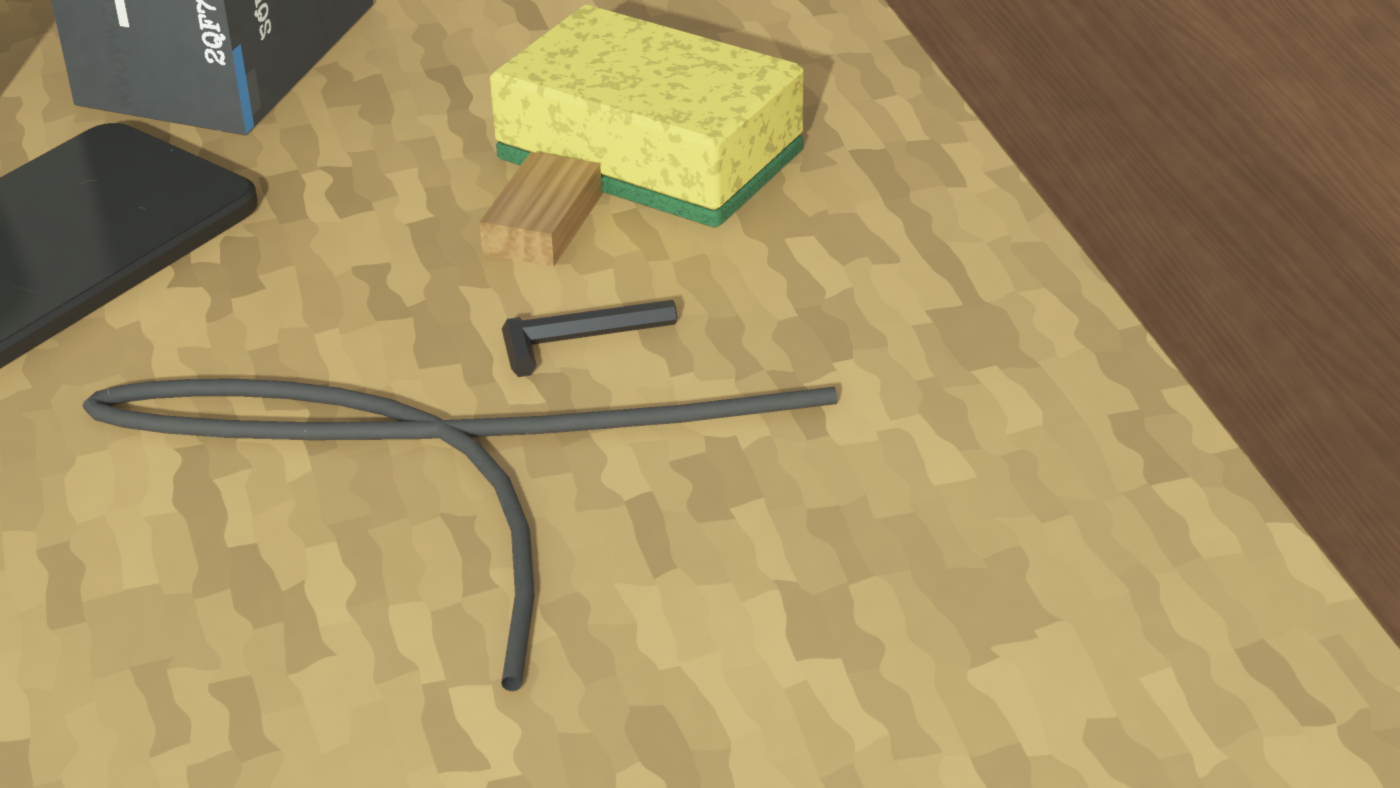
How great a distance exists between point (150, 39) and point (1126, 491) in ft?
1.178

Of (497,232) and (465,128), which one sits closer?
(497,232)

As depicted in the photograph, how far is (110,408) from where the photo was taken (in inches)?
25.36

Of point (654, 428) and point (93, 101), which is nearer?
point (654, 428)

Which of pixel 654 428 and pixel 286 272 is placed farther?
pixel 286 272

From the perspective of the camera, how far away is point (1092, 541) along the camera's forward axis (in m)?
0.598

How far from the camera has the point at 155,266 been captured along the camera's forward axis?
2.305ft

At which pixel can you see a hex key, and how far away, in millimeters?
(579,327), 671 millimeters

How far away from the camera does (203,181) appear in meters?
0.732

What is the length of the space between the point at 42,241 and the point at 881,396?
0.265m

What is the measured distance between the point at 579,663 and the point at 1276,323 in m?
1.626

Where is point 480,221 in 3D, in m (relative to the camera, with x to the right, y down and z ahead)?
(-0.067, -0.053, 0.703)

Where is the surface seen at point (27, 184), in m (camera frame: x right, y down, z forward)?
(-0.215, -0.067, 0.733)

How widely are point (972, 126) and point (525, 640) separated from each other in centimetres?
28.1

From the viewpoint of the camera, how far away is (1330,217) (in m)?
2.225

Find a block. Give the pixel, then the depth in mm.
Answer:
(541,209), 708 mm

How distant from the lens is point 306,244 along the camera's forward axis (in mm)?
717

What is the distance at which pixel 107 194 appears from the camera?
2.386ft

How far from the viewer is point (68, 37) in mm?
770
